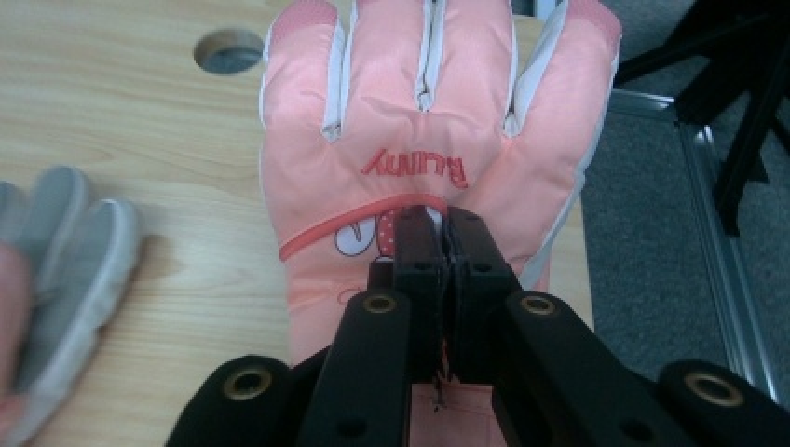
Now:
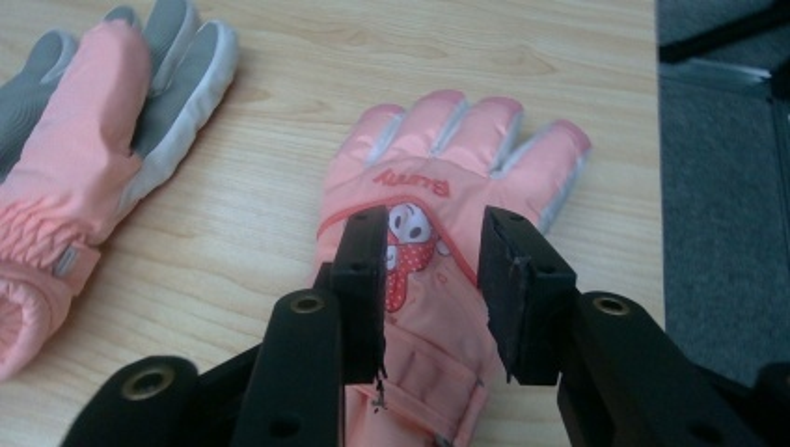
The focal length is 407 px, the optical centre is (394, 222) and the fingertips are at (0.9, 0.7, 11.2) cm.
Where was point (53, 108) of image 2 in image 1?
out of view
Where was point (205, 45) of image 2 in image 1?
[100, 232]
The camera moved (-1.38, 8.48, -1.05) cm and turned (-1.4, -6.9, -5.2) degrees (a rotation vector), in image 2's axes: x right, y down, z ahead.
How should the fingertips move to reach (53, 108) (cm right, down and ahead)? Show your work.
Match in image 1: out of view, so can't triangulate
Estimated depth ≈ 17.6 cm
Right of the camera ≈ -14.9 cm
Down from the camera ≈ -5.0 cm
Offset = (right, down, depth) − fingertips = (-14.9, -5.0, 17.6) − (0.9, 0.7, 11.2) = (-15.8, -5.7, 6.4) cm
If I closed now, would that point be between the fingertips? no
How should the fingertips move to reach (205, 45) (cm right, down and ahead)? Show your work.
Match in image 1: (100, 232)
Lens distortion: small
Corrected for the turn = (100, 232) rotated by (1.4, 6.9, 5.2) degrees = (169, 199)
Disparity in y = 199 − 45 = 154 px
Pixels from centre = 199 − 222 = -23 px
Depth = (focal length × move down − pixels from centre × move ahead) ÷ disparity = (407 × 8.48 − (-23) × (-1.05)) ÷ 154 = (3451.36 − 24.15) ÷ 154 = 3427.21 ÷ 154 = 22.3 cm
Right of the camera = (x − centre x) × depth ÷ focal length = (205 − 394) × 22.3 ÷ 407 = -10.4 cm
Down from the camera = (y − centre y) × depth ÷ focal length = (45 − 222) × 22.3 ÷ 407 = -9.7 cm
Offset = (right, down, depth) − fingertips = (-10.4, -9.7, 22.3) − (0.9, 0.7, 11.2) = (-11.3, -10.4, 11.1) cm
If I closed now, would that point be between the fingertips? no
